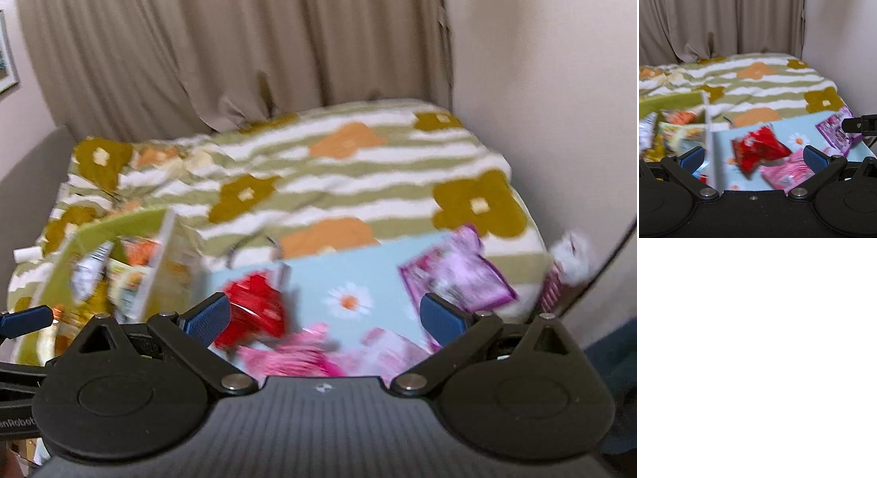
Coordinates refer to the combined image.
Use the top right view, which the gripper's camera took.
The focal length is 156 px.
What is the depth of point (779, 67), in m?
1.123
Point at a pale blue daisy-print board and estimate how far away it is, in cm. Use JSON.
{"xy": [798, 125], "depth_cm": 45.4}
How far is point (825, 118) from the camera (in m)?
0.482
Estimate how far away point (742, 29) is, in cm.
128.8
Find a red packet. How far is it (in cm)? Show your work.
Position in the image: (758, 151)
Endpoints: (735, 158), (777, 140)
Apparent size = √((777 − 735)² + (158 − 140)²) = 46 px
Actual size ≈ 9.8 cm
Depth = focal length × actual size ÷ apparent size = 156 × 9.8 ÷ 46 = 33.2 cm
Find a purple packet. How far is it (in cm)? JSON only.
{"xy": [837, 132], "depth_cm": 37.2}
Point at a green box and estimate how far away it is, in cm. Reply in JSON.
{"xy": [658, 103], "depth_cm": 34.8}
